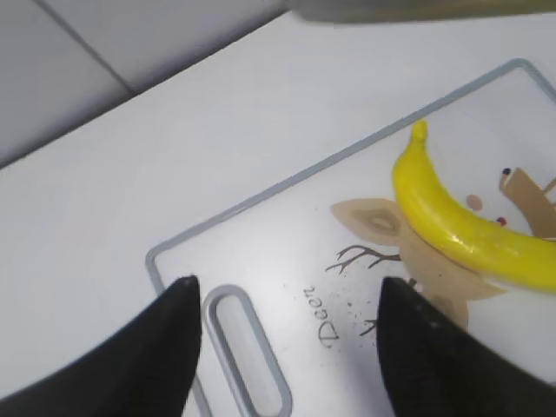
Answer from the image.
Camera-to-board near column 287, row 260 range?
34.4 centimetres
